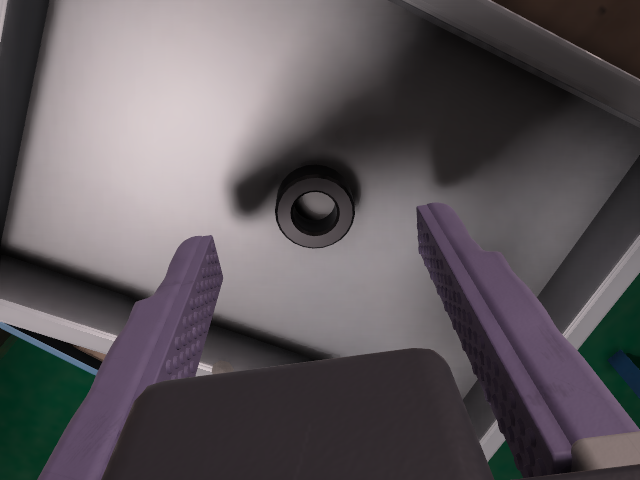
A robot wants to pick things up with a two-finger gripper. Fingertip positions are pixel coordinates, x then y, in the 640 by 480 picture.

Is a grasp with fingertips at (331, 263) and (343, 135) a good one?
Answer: Yes

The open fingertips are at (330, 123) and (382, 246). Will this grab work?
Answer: No

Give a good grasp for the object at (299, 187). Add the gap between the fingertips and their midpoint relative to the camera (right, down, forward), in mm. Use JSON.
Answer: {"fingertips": [[249, 205], [378, 198]], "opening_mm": 51, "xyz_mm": [-2, -15, 198]}

